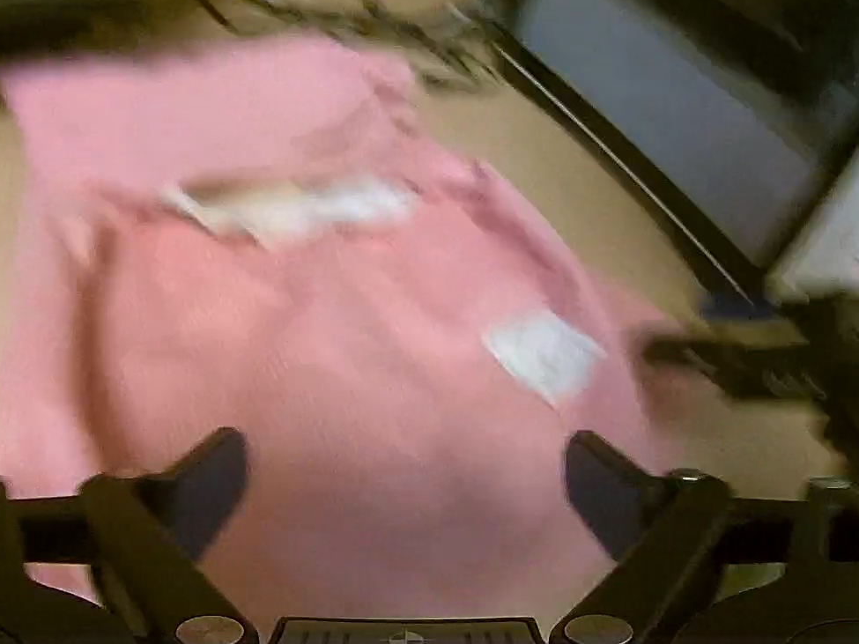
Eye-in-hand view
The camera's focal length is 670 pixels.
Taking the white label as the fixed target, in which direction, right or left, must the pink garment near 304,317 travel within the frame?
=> right
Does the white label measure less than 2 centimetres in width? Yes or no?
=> No.
